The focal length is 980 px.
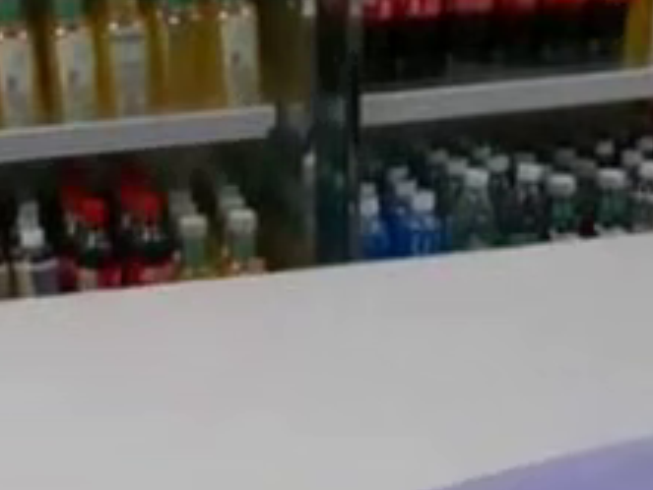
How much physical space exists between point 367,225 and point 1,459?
1.112 m

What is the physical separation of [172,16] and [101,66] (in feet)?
0.376

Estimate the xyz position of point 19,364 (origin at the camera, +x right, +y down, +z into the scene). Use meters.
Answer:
(-0.141, 0.054, 0.428)

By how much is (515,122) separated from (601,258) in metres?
1.204

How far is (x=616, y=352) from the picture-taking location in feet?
1.491

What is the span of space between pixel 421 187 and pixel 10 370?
1.205 metres

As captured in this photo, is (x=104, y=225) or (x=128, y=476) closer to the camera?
(x=128, y=476)

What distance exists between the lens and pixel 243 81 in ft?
4.354

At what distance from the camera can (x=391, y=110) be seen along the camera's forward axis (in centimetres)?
138.8

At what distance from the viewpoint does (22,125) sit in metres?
1.241

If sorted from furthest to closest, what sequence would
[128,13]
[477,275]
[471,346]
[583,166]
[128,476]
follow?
[583,166]
[128,13]
[477,275]
[471,346]
[128,476]

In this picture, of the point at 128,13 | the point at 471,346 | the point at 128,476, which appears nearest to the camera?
the point at 128,476

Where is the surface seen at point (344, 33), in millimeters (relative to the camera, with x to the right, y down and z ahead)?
(16, -259, 1248)

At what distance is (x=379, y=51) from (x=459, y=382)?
3.390ft

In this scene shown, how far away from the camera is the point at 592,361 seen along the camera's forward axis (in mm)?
445

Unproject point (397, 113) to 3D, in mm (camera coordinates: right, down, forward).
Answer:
(91, -179, 1398)

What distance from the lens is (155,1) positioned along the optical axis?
129.4 cm

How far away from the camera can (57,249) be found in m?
1.337

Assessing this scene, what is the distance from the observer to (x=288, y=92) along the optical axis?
4.212 ft

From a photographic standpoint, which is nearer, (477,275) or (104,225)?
(477,275)

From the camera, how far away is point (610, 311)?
1.620 ft

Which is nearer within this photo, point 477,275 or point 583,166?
point 477,275

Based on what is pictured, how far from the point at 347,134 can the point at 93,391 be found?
0.913m
